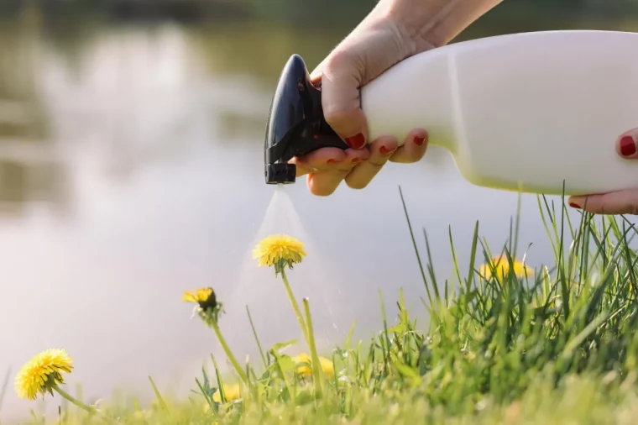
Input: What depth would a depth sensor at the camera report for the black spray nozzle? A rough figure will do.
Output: 727 millimetres
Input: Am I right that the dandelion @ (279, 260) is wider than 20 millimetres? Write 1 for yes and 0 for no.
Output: 1
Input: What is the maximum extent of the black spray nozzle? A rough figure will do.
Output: 85 millimetres
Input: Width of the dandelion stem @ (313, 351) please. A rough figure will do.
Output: 4 millimetres
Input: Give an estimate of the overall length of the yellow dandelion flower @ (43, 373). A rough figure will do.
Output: 43 millimetres
